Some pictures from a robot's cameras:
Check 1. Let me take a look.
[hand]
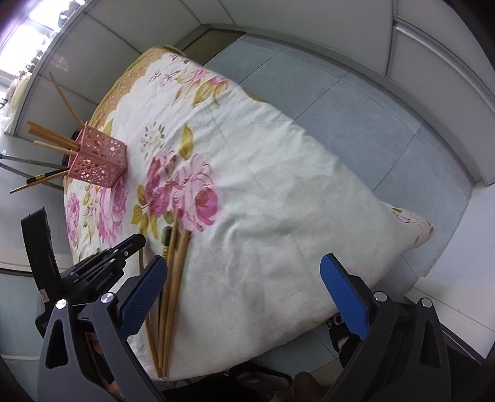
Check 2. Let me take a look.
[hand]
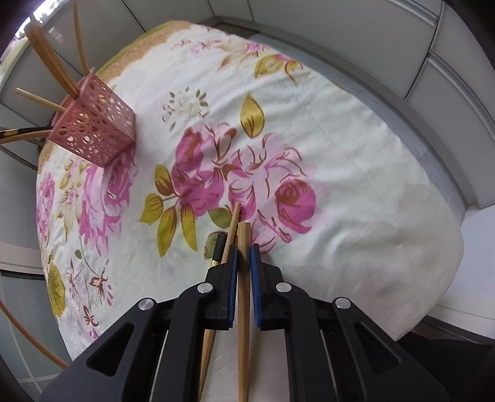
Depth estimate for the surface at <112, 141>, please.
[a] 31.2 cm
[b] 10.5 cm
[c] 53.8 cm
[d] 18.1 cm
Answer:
d
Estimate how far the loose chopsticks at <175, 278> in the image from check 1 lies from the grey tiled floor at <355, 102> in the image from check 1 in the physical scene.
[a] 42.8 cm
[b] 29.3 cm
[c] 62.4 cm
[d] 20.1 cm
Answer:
c
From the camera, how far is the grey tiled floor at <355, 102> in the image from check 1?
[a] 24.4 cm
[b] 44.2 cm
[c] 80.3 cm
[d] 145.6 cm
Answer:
b
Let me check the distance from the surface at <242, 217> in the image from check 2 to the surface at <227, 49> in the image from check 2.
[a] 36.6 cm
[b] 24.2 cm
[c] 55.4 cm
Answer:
b
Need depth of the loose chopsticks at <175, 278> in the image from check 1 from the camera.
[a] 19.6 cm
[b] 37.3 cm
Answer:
a
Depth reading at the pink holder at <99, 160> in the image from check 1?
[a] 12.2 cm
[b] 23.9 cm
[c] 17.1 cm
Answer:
b
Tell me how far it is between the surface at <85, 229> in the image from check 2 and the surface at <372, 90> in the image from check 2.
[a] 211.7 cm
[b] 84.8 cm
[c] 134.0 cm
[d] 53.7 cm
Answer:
b
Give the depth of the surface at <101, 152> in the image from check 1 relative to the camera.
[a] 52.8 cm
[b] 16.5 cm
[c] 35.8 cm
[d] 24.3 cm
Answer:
d
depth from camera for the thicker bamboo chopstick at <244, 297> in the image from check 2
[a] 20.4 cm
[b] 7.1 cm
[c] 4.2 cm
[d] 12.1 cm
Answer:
d
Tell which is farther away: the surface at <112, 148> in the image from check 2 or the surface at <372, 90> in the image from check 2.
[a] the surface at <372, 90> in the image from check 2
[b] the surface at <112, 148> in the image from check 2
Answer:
a
